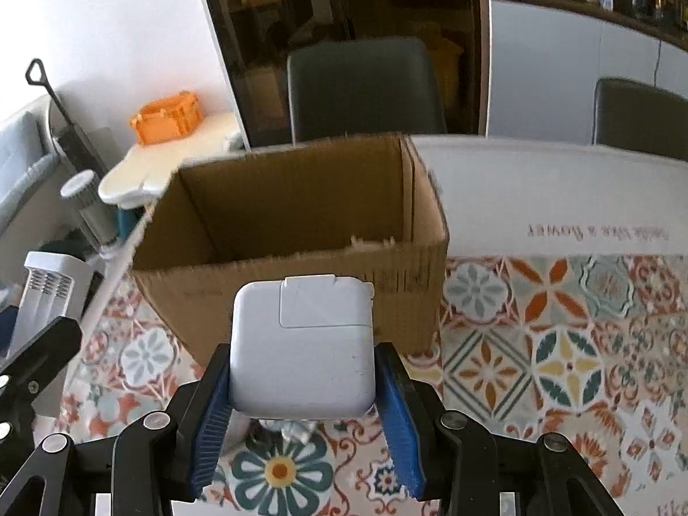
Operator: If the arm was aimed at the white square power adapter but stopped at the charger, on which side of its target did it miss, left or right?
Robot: left
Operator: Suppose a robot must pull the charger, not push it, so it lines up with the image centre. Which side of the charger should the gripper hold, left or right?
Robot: right
